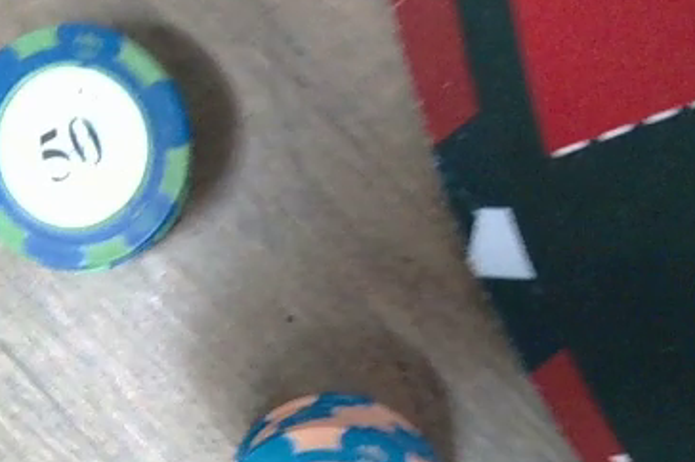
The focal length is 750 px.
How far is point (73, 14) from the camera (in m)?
0.133
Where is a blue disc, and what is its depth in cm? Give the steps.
Pixel: (75, 132)
Edge pixels: (74, 23), (74, 270)
Size in the image = 270 - 23 = 247 px
True size ≈ 4.0 cm
Distance from the camera = focal length * true size / size in the image = 750 * 4.0 / 247 = 12.1 cm
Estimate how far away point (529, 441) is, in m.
0.134
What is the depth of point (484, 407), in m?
0.134
